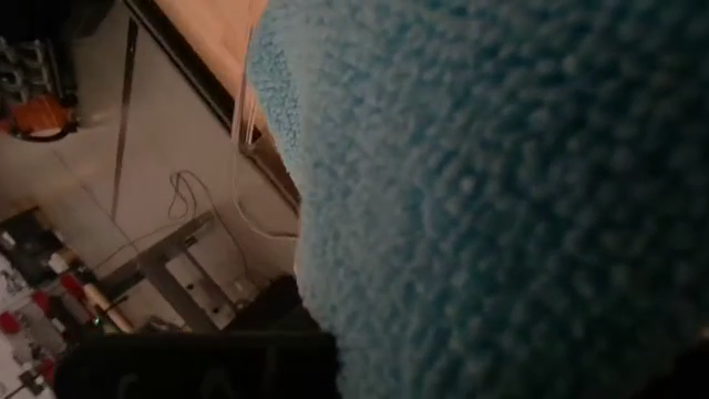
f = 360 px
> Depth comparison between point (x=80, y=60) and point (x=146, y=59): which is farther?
point (x=80, y=60)
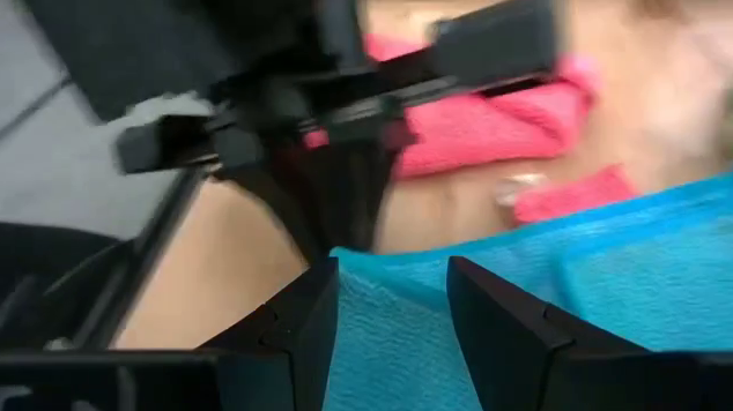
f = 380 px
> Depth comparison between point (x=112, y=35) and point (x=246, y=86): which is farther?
point (x=246, y=86)
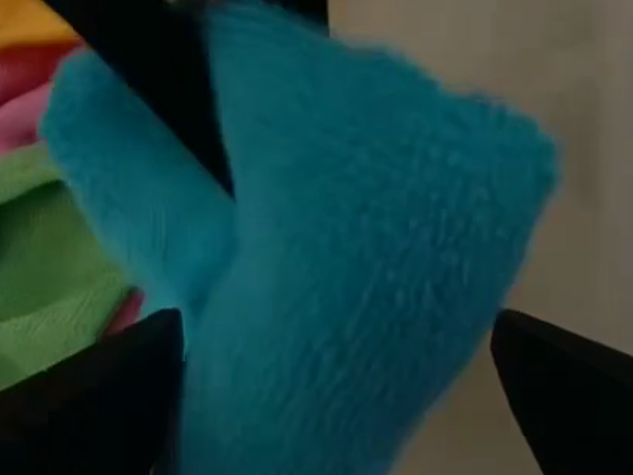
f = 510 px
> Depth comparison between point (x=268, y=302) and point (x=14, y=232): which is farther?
point (x=14, y=232)
